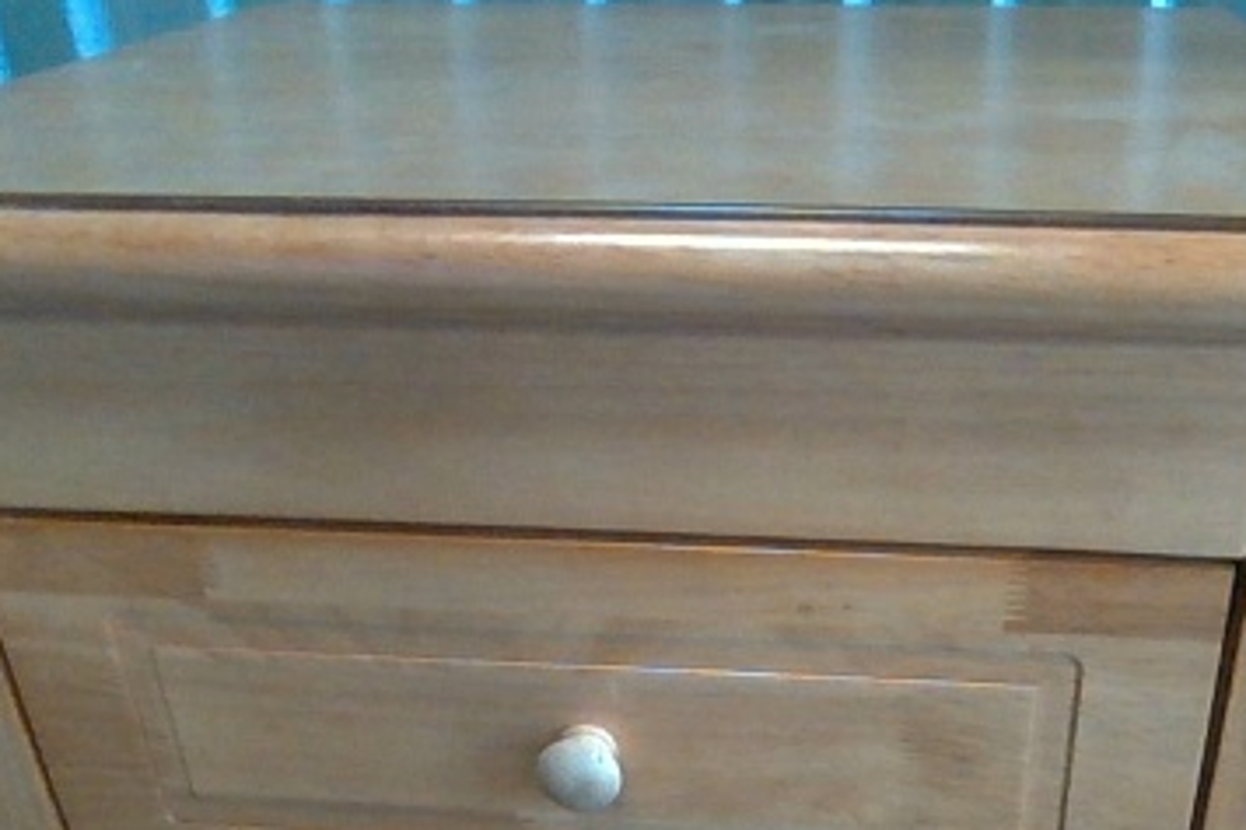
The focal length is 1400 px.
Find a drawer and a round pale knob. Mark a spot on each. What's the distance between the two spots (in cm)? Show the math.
Drawer: pixel (271, 712), depth ≈ 43.6 cm
Round pale knob: pixel (582, 775), depth ≈ 41.1 cm
Offset across the image ≈ 10.3 cm
Depth offset = 43.6 - 41.1 = 2.5 cm
Distance = √(offset across the image² + depth offset²) = √(10.3² + 2.5²) = 10.6 cm
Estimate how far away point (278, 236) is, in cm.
33.9
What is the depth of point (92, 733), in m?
0.448
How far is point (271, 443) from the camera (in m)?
0.382
